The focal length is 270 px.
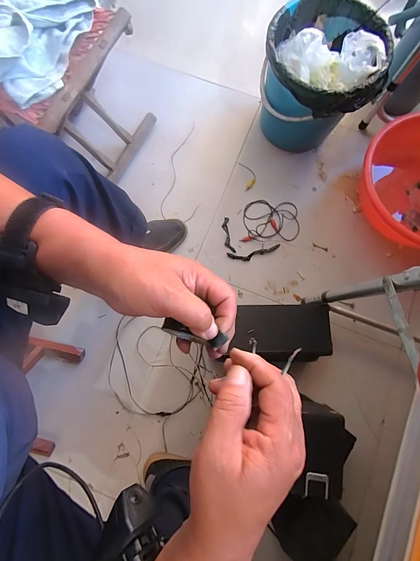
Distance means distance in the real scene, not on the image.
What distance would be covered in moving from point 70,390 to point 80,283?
0.600 metres

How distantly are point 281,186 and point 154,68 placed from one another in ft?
1.749

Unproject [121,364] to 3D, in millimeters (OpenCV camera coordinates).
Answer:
(-236, 224, 726)

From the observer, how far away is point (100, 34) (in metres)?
0.549

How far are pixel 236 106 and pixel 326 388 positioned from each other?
864 millimetres

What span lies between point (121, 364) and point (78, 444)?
21.9 cm

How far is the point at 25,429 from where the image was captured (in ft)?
1.029

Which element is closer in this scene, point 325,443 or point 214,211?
point 325,443

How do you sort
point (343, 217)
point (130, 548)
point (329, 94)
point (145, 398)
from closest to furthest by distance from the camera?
point (130, 548)
point (329, 94)
point (145, 398)
point (343, 217)

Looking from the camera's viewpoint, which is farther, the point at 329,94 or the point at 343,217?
the point at 343,217

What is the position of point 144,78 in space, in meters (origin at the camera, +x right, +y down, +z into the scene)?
(-0.198, -0.611, 0.829)

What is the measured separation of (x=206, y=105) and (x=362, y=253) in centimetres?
63.6

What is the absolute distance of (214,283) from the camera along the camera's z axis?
0.253 meters

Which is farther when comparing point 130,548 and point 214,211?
point 214,211

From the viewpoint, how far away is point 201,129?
0.842m

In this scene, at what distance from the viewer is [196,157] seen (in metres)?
0.834

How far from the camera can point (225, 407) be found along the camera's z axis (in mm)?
192

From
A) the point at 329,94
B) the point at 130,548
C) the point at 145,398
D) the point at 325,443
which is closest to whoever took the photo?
the point at 130,548

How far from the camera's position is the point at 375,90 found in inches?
24.71

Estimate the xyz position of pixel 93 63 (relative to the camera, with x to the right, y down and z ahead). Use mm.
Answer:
(-231, -430, 540)

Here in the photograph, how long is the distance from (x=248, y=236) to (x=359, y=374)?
48.0 cm

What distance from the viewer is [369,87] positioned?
605 mm

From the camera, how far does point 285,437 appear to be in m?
0.184
